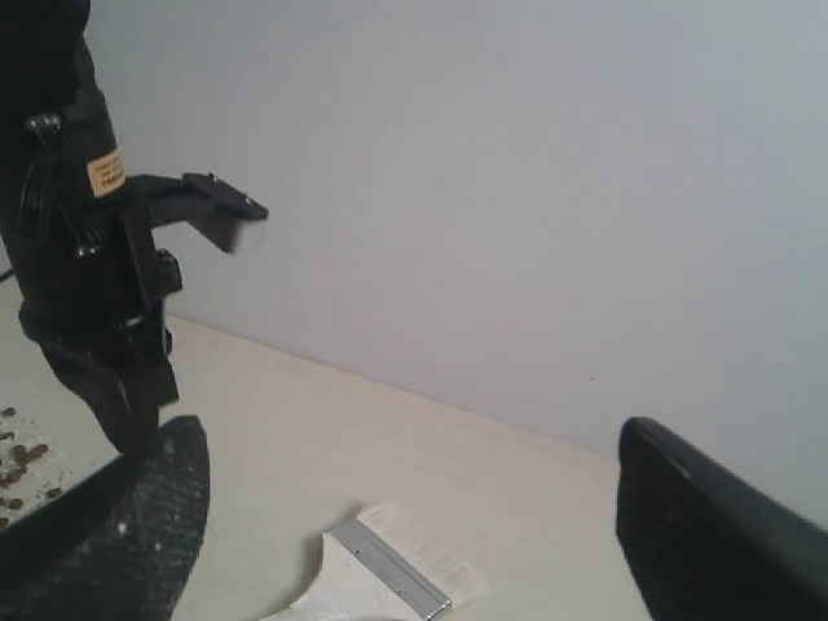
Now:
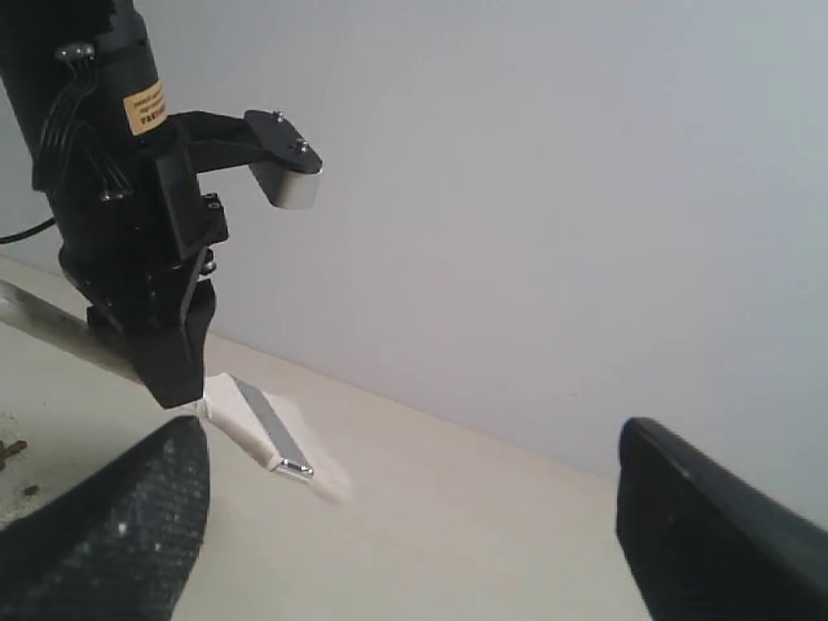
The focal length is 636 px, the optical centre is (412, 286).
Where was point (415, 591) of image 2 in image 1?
[436, 579]
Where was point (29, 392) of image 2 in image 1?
[47, 397]
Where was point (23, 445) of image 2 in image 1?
[45, 449]
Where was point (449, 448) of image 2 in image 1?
[465, 437]
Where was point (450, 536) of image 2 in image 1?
[469, 524]
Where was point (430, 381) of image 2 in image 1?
[443, 371]
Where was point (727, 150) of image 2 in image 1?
[734, 126]
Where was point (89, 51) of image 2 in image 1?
moved
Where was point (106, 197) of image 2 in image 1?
moved
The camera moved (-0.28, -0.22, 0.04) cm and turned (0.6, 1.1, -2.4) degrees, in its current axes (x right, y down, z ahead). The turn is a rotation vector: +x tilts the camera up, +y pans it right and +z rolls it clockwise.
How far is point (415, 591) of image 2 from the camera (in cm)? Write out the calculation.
Match in image 1: (436, 579)
Lens distortion: small
With the camera's turn undone = (436, 579) rotated by (-0.6, -1.1, 2.4) degrees = (411, 588)
Parallax in x = 411 − 415 = -4 px, too small to triangulate
Estimated depth ≈ 45.6 cm
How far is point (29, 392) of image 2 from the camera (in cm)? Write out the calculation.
Match in image 1: (47, 397)
Lens distortion: small
With the camera's turn undone = (47, 397) rotated by (-0.6, -1.1, 2.4) degrees = (25, 389)
Parallax in x = 25 − 29 = -4 px, too small to triangulate
Estimated depth ≈ 53.8 cm
